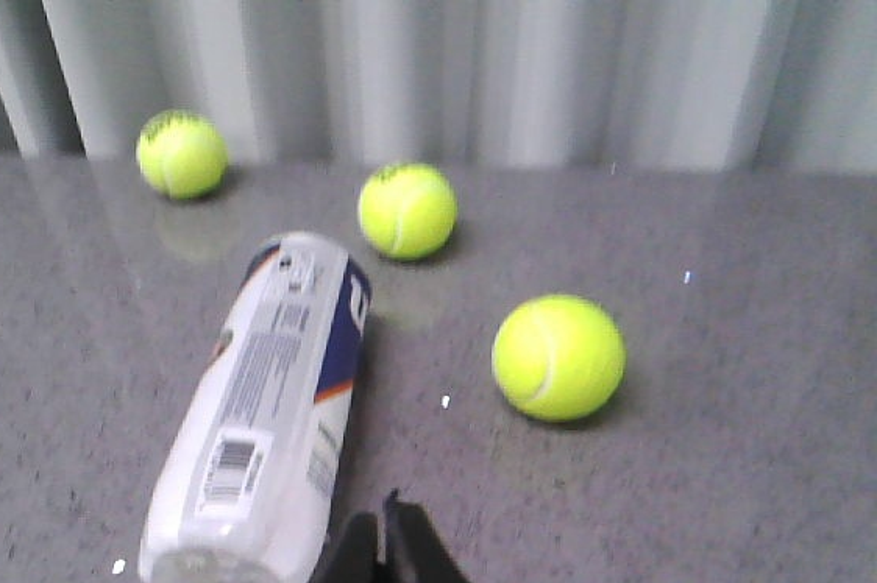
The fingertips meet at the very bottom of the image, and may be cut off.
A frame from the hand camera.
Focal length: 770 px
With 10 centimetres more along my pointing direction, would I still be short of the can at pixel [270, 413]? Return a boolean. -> True
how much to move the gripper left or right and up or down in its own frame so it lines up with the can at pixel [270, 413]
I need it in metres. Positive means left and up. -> (+0.048, -0.066)
